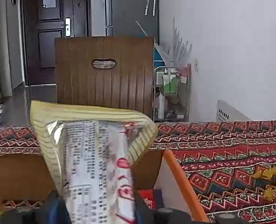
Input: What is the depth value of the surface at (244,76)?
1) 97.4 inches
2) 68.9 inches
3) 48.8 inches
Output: 3) 48.8 inches
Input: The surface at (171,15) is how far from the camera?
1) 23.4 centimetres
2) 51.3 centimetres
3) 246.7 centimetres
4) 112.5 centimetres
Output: 3) 246.7 centimetres
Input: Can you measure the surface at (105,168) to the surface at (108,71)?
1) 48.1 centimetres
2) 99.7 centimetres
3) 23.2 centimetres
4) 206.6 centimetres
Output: 2) 99.7 centimetres
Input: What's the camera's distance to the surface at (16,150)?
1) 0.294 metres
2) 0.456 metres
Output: 2) 0.456 metres
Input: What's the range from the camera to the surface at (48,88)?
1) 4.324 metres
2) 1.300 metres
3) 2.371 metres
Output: 1) 4.324 metres
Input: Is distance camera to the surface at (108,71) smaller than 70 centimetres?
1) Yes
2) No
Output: 2) No
